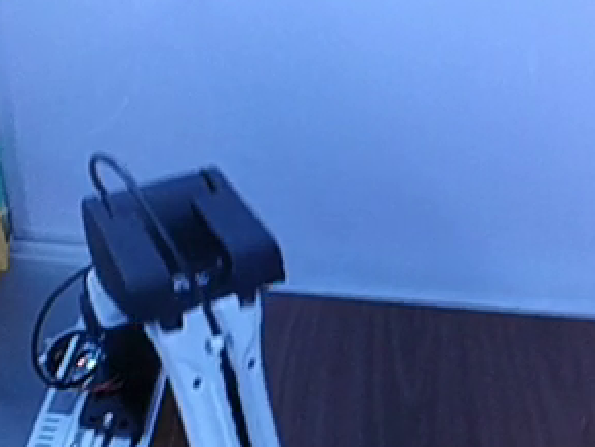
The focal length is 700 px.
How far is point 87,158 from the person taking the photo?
0.865 m

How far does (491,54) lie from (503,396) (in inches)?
15.18

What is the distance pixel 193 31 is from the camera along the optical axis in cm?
75.7

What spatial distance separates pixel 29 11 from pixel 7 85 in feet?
0.342

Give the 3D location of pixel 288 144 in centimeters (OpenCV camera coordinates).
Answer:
(-1.2, -9.3, 82.7)

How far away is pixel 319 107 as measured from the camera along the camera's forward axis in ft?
2.612

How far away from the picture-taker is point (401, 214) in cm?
86.7

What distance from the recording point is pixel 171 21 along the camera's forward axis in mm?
753

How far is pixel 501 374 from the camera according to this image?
77.1 centimetres

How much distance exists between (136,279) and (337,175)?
51.5 centimetres

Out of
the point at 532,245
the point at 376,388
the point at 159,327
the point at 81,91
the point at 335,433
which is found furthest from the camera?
the point at 532,245

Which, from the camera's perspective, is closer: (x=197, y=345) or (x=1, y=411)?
(x=197, y=345)

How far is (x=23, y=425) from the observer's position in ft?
2.250

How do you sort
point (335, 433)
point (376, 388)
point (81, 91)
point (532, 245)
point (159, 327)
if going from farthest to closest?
point (532, 245)
point (81, 91)
point (376, 388)
point (335, 433)
point (159, 327)

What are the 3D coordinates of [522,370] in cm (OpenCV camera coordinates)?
(26.3, 17.3, 77.9)

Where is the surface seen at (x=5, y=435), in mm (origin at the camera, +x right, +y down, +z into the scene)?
(-316, 212, 673)

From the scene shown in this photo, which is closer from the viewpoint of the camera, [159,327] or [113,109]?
[159,327]

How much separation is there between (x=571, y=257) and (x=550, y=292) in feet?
0.186

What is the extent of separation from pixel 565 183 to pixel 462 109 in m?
0.168

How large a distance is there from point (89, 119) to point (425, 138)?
1.343 ft

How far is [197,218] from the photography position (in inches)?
16.11

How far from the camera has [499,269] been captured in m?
0.898
